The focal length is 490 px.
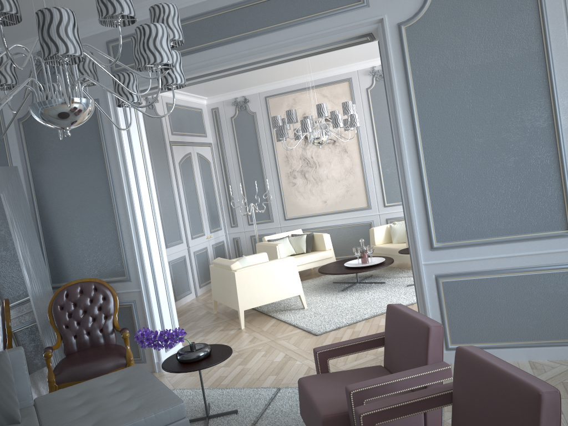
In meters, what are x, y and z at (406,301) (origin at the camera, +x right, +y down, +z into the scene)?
(1.16, 0.92, 4.67)

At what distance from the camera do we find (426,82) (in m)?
3.05

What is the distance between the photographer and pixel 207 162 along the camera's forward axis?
24.0 feet

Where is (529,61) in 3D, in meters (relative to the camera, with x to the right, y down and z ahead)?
(1.43, -0.83, 2.86)

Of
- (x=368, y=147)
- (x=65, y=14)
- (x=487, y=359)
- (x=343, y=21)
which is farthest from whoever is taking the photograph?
(x=368, y=147)

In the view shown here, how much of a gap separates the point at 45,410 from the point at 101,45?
258cm

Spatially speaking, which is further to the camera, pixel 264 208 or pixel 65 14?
pixel 264 208

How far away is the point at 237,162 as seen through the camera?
7.44 meters

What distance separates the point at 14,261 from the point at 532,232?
364cm

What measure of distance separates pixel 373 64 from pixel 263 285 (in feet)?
11.7

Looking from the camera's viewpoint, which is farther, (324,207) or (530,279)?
(324,207)

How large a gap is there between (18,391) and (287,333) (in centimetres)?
226

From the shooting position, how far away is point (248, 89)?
23.6 ft

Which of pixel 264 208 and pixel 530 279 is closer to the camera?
pixel 530 279

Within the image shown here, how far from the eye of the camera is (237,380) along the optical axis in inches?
136

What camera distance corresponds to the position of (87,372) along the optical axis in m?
3.30

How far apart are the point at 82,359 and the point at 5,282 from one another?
85cm

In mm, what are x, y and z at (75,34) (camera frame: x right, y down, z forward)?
(-615, -501, 1452)

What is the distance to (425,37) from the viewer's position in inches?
119

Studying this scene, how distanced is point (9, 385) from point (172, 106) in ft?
5.37

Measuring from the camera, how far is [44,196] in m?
4.06

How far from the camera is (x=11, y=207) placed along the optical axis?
12.6 ft

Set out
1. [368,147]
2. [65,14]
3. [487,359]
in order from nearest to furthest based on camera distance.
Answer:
[65,14], [487,359], [368,147]
